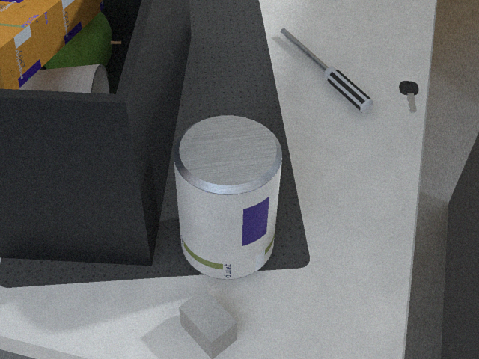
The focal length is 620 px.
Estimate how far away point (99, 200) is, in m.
0.432
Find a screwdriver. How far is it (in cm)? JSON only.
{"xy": [335, 78], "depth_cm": 62.4}
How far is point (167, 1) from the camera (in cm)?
50.0
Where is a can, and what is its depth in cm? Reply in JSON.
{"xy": [227, 194], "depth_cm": 40.2}
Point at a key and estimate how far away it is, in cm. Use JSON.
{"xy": [410, 92], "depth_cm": 62.8}
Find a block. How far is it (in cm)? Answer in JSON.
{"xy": [208, 323], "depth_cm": 42.9}
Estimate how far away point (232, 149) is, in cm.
42.2
